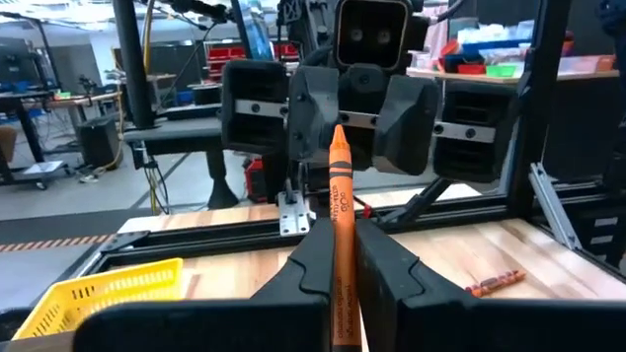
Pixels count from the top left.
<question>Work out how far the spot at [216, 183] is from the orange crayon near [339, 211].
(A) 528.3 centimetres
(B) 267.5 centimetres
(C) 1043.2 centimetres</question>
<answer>(B) 267.5 centimetres</answer>
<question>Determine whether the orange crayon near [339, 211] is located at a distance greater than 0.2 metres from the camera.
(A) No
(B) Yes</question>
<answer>(A) No</answer>
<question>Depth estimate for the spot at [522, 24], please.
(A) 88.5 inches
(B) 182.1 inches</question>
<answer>(A) 88.5 inches</answer>
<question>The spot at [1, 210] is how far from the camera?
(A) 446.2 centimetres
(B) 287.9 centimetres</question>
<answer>(B) 287.9 centimetres</answer>
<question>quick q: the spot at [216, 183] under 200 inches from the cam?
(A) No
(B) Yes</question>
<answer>(B) Yes</answer>
